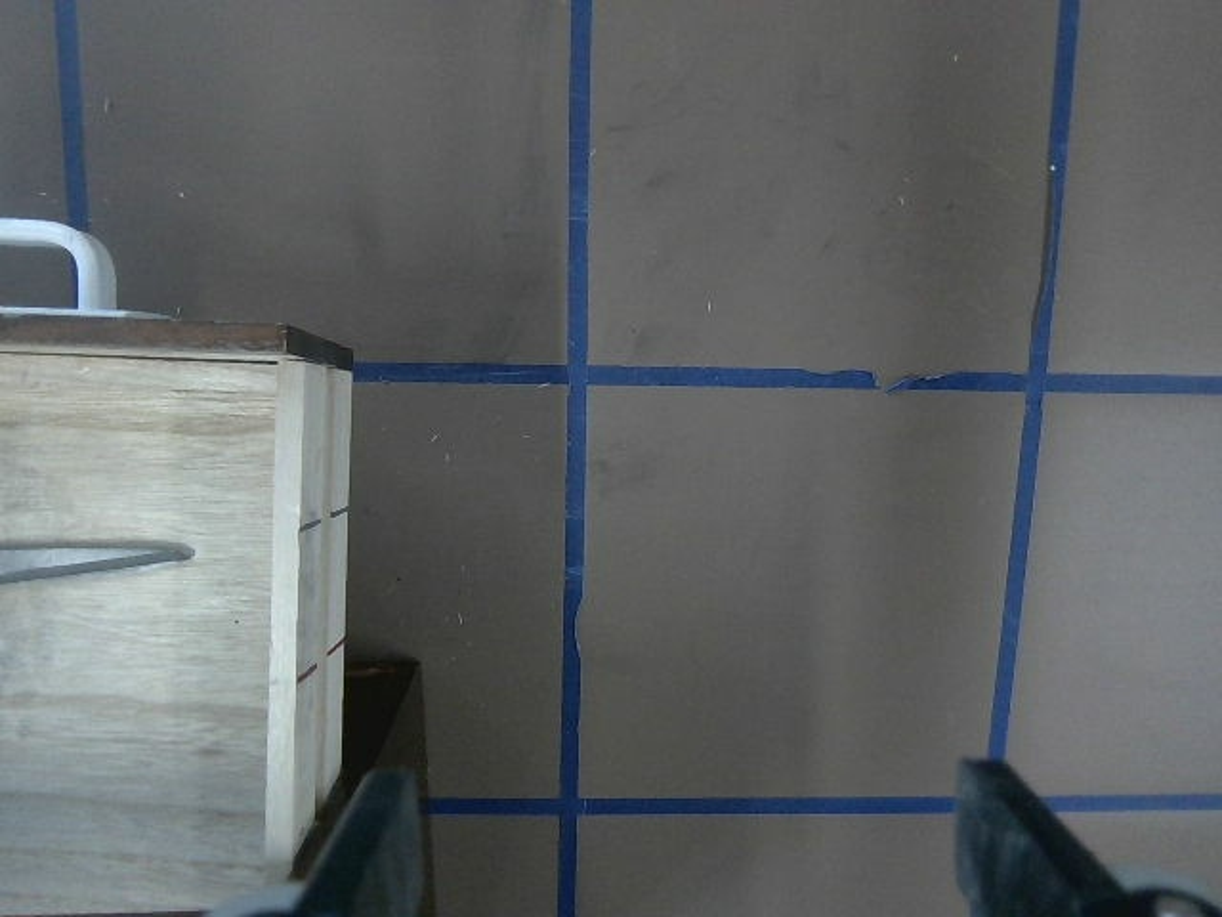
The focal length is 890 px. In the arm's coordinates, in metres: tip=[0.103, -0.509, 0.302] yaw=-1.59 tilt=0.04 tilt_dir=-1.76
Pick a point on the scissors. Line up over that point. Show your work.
Scissors: at (23, 562)
Spot straight below the gripper: (617, 508)
Offset right in the picture ~ -0.233 m
Offset up in the picture ~ 0.005 m (measured parallel to the ground, though from here the point appears below the landing spot)
Picture right, in the arm's axes = (cos(yaw), sin(yaw)) = (cos(-1.59), sin(-1.59)) = (-0.019, -1.000)
Picture up, in the arm's axes = (-sin(yaw), cos(yaw)) = (1.000, -0.019)
Move = offset right * picture right + offset up * picture up = -0.233 * (-0.019, -1.000) + 0.005 * (1.000, -0.019) = (0.009, 0.233) m
Goal = tip + move = (0.103, -0.509) + (0.009, 0.233) = (0.112, -0.276) m
Distance to move = sqrt(0.009**2 + 0.233**2) = 0.233 m
Lined up before the move (within 0.02 m)? 0.233 >= 0.02, so no
